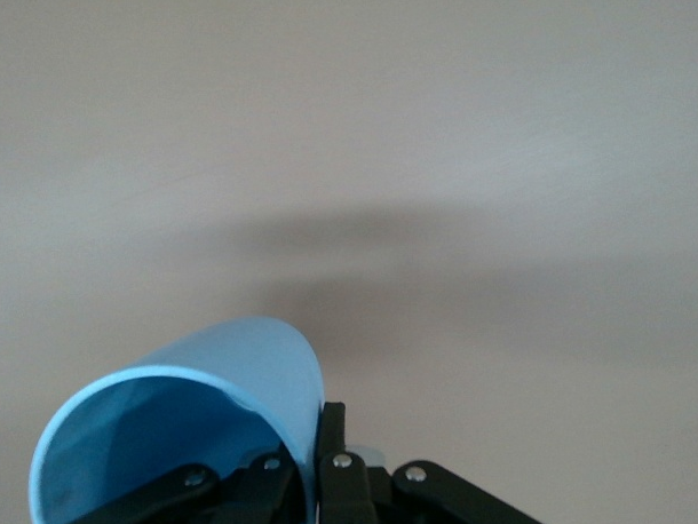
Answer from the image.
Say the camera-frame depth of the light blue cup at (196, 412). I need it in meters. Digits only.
0.19
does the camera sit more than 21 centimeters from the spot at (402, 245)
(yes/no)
Yes.
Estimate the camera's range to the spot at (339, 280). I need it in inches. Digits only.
14
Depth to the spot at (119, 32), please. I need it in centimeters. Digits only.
36
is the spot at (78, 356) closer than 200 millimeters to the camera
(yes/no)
No.
